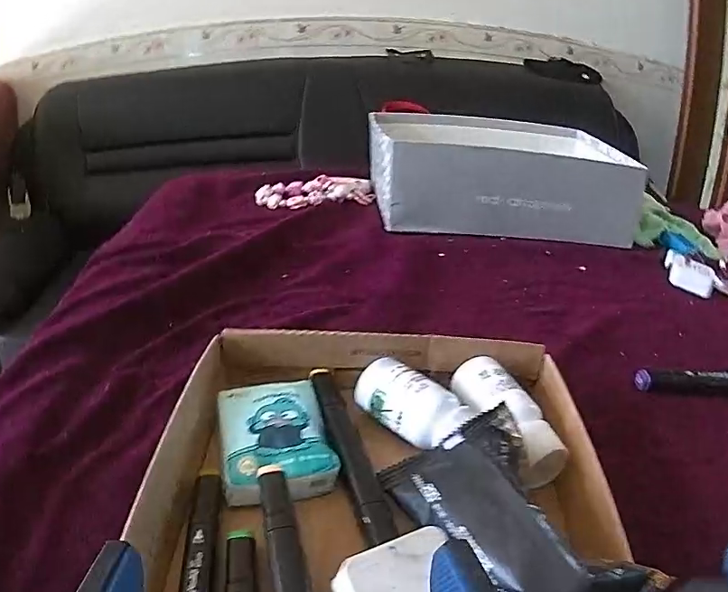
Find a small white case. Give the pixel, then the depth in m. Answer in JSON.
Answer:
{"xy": [693, 276], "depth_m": 0.499}

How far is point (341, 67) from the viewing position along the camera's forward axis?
4.872ft

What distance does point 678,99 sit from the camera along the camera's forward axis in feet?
5.574

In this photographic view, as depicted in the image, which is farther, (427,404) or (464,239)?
(464,239)

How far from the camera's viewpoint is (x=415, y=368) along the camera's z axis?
0.322 m

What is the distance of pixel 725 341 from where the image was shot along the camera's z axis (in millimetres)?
428

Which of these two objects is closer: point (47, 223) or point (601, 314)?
point (601, 314)

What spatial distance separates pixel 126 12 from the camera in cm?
145.9

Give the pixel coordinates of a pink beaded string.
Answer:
[312, 192]

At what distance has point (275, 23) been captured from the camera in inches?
60.89

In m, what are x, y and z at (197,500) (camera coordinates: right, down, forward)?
(-0.075, 0.091, 0.229)

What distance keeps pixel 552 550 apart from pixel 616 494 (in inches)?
4.39

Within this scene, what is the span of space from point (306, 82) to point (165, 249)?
1112 millimetres

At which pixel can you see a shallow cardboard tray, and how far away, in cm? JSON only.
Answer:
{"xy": [181, 470], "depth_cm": 24.0}

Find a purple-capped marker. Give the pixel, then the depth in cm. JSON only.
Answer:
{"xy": [700, 380], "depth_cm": 35.0}

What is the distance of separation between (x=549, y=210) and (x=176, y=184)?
45.7 cm

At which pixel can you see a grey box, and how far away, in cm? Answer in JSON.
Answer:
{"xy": [506, 199], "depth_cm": 54.0}

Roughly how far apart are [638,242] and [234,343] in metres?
0.496

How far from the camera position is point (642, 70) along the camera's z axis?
1.668 meters

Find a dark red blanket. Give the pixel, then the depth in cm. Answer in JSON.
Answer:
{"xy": [117, 343], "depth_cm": 35.4}

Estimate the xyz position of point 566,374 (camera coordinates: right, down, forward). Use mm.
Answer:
(140, 48, 360)

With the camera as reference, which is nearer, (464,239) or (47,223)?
(464,239)

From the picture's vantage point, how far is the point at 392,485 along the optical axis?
0.240 metres
